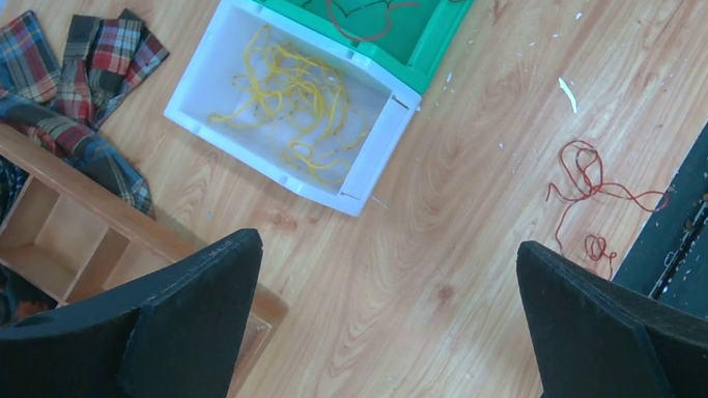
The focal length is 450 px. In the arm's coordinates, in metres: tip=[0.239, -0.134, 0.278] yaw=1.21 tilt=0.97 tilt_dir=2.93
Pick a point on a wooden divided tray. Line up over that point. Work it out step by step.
Wooden divided tray: at (75, 240)
Going straight down, the gripper lands at: (448, 231)
Offset right in the picture: about -0.368 m
Offset up in the picture: about -0.019 m
Picture right, in the arm's axes = (cos(yaw), sin(yaw)) = (cos(1.21), sin(1.21)) = (0.353, 0.936)
Picture up, in the arm's axes = (-sin(yaw), cos(yaw)) = (-0.936, 0.353)
Move = offset right * picture right + offset up * picture up = -0.368 * (0.353, 0.936) + (-0.019) * (-0.936, 0.353) = (-0.112, -0.351) m
New position = tip + move = (0.239, -0.134) + (-0.112, -0.351) = (0.127, -0.485) m
Distance to move = sqrt((-0.112)^2 + (-0.351)^2) = 0.368 m
Lined up before moving (within 0.02 m)? 0.368 >= 0.02, so no
